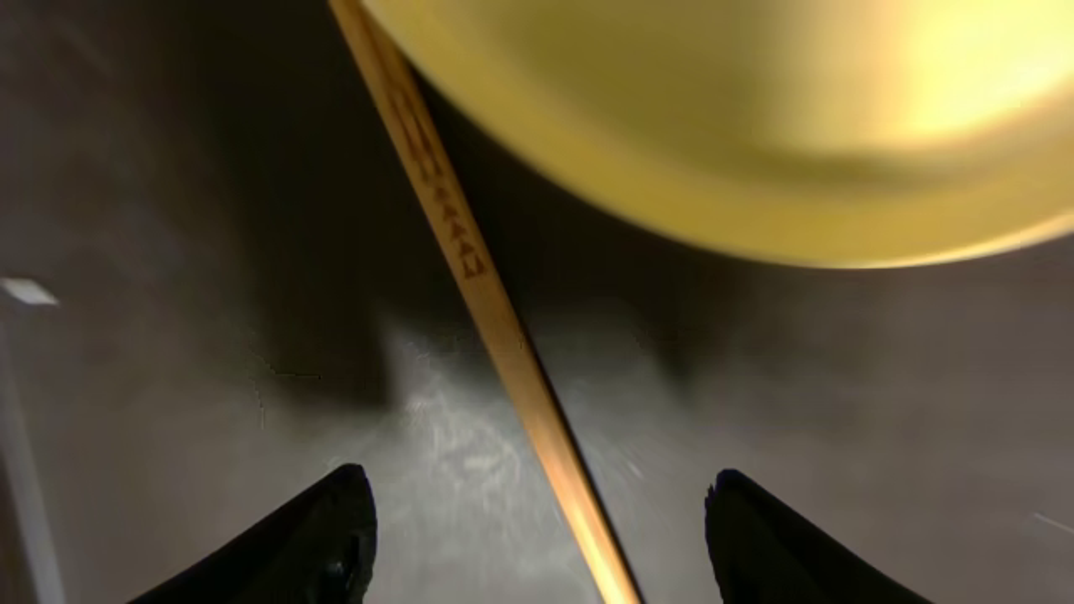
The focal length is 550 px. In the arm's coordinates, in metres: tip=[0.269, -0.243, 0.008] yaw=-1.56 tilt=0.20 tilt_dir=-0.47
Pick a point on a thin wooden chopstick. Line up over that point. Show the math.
Thin wooden chopstick: at (479, 294)
Going straight down, the gripper lands at: (529, 446)
Offset right in the picture ~ -0.010 m
Offset up in the picture ~ 0.032 m
Picture right, in the arm's axes = (cos(yaw), sin(yaw)) = (cos(-1.56), sin(-1.56)) = (0.011, -1.000)
Picture up, in the arm's axes = (-sin(yaw), cos(yaw)) = (1.000, 0.011)
Move = offset right * picture right + offset up * picture up = -0.010 * (0.011, -1.000) + 0.032 * (1.000, 0.011) = (0.032, 0.010) m
Goal = tip + move = (0.269, -0.243) + (0.032, 0.010) = (0.301, -0.233) m
Distance to move = sqrt(0.032**2 + 0.010**2) = 0.034 m
Lined up before moving (within 0.02 m)? 0.034 >= 0.02, so no
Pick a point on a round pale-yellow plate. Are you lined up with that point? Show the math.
Round pale-yellow plate: at (757, 116)
Going straight down, the gripper lands at: (529, 446)
Offset right in the picture ~ 0.039 m
Offset up in the picture ~ 0.064 m
Picture right, in the arm's axes = (cos(yaw), sin(yaw)) = (cos(-1.56), sin(-1.56)) = (0.011, -1.000)
Picture up, in the arm's axes = (-sin(yaw), cos(yaw)) = (1.000, 0.011)
Move = offset right * picture right + offset up * picture up = 0.039 * (0.011, -1.000) + 0.064 * (1.000, 0.011) = (0.064, -0.038) m
Goal = tip + move = (0.269, -0.243) + (0.064, -0.038) = (0.333, -0.281) m
Distance to move = sqrt(0.064**2 + (-0.038)**2) = 0.074 m
Lined up (within 0.02 m)? 0.074 >= 0.02, so no
